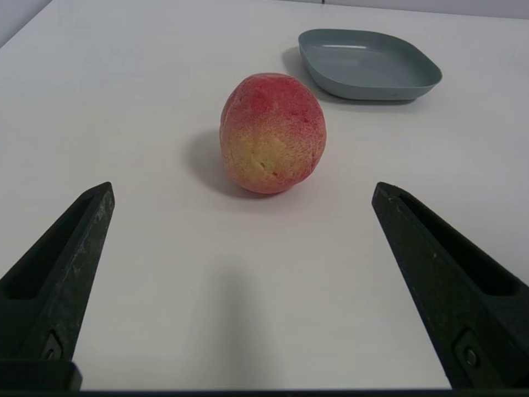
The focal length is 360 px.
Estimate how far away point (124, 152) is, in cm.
27.4
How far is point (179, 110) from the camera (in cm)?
32.0
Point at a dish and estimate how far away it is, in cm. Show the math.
Position in the image: (368, 64)
Edge pixels: (303, 62), (440, 69)
Size in pixels = √((440 - 303)² + (69 - 62)²) = 137 px
Physical size ≈ 14.1 cm
Distance = focal length × physical size / size in pixels = 360 × 14.1 / 137 = 37.1 cm
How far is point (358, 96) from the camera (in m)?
0.332
